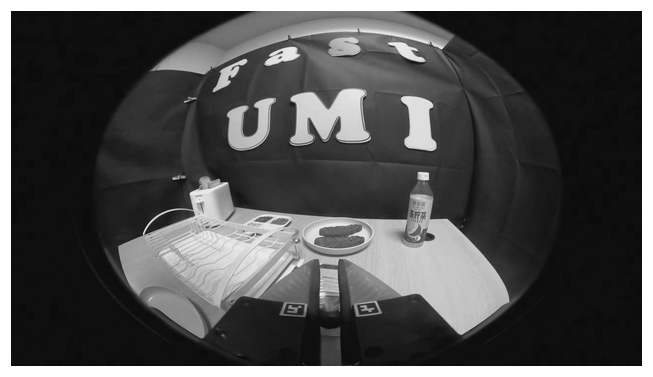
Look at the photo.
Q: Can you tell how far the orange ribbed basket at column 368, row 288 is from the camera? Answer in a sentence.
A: From the lens, the orange ribbed basket at column 368, row 288 is about 0.085 m away.
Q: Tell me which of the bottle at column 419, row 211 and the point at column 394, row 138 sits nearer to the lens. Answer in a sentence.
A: Comparing the bottle at column 419, row 211 with the point at column 394, row 138, the nearer to the camera is the bottle at column 419, row 211.
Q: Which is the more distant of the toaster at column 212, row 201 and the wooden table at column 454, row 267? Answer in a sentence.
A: Between the toaster at column 212, row 201 and the wooden table at column 454, row 267, the object deeper in the scene is the toaster.
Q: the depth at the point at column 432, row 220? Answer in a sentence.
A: The point at column 432, row 220 lies at roughly 0.500 m from the camera.
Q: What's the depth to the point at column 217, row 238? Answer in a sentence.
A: The z-distance from the camera to the point at column 217, row 238 is 0.394 m.
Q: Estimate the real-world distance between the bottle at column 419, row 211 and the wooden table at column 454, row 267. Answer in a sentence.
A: The bottle at column 419, row 211 and the wooden table at column 454, row 267 sit about 0.183 m from each other.
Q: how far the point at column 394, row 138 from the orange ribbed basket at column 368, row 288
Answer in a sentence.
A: The actual distance between the point at column 394, row 138 and the orange ribbed basket at column 368, row 288 is close to 0.658 m.
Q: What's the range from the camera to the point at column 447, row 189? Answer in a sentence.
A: The estimated depth of the point at column 447, row 189 from the camera is 0.613 m.
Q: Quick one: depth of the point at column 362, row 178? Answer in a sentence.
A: The distance between the lens and the point at column 362, row 178 is 0.655 m.
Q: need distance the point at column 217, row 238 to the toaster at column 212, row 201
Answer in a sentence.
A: A straight line from the point at column 217, row 238 to the toaster at column 212, row 201 would be 0.175 m long.
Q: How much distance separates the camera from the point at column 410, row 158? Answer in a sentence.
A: Relative to the camera, the point at column 410, row 158 sits at a depth of 0.606 m.
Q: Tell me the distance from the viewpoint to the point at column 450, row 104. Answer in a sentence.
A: From the look of it, the point at column 450, row 104 is 0.503 m from the camera.
